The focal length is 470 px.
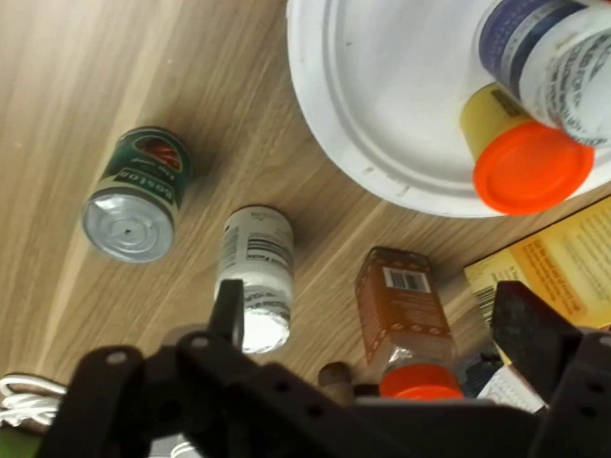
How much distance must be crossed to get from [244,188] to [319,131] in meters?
0.07

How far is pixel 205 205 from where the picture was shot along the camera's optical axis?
0.973 ft

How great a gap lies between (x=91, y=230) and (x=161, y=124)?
0.07 meters

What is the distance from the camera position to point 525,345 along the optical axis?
0.14 m

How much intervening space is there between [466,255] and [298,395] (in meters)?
0.27

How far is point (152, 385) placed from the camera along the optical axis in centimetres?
10.7

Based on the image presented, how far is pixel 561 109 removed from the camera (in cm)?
17.0

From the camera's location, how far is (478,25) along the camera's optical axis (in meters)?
0.23

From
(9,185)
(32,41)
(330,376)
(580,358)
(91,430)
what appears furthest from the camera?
(330,376)

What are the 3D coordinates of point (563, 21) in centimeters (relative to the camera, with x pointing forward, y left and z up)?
(17.5, -9.4, 7.5)

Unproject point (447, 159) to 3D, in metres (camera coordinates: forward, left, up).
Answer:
(0.276, -0.082, 0.040)

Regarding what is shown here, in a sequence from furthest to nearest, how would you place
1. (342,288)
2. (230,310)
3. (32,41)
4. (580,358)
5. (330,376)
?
(330,376)
(342,288)
(32,41)
(230,310)
(580,358)

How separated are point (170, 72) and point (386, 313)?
0.597 ft

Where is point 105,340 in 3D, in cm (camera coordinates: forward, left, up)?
(38.7, 17.0, -9.5)

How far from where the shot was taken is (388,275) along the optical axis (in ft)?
1.00

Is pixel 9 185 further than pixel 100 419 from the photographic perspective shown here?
Yes

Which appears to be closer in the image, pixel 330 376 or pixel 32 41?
pixel 32 41

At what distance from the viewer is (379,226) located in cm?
31.3

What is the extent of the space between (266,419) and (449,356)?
0.20 metres

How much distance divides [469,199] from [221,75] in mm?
157

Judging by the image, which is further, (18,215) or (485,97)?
(18,215)

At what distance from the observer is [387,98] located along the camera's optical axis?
25.1cm

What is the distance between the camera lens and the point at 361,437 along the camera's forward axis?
76 millimetres
